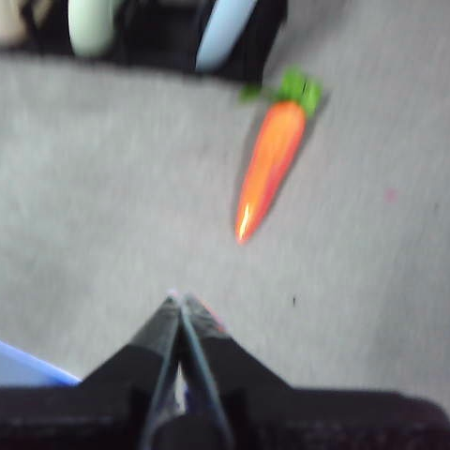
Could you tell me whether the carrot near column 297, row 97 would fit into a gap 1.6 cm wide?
no
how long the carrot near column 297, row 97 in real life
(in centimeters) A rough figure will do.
17 cm
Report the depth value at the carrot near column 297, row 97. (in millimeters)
414 mm
